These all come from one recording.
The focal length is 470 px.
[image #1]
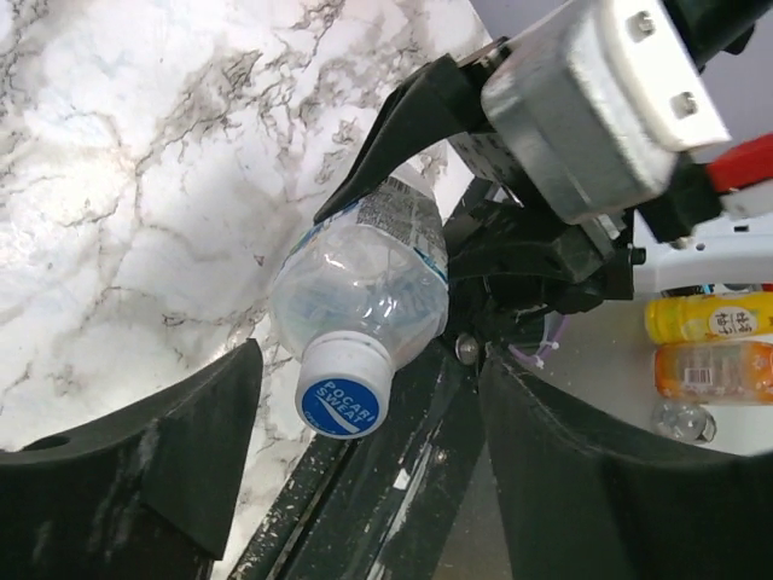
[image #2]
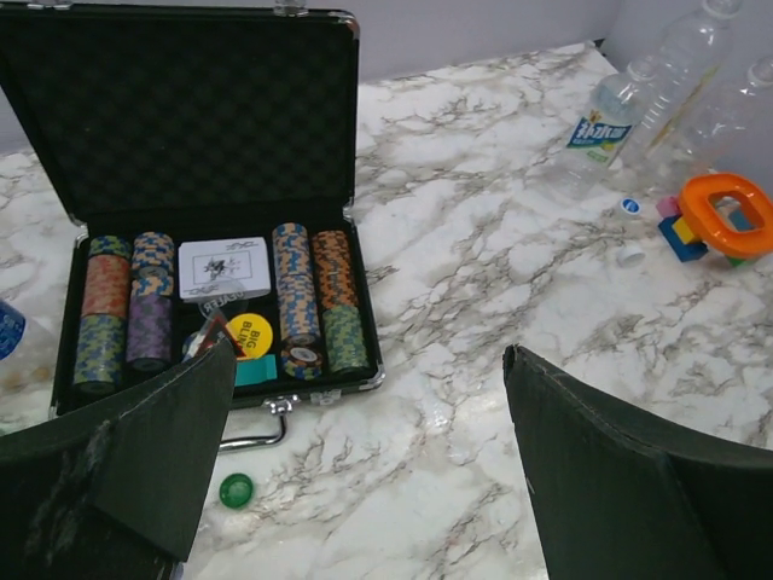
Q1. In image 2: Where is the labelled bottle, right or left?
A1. Right.

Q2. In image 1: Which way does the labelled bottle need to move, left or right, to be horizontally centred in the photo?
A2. Left.

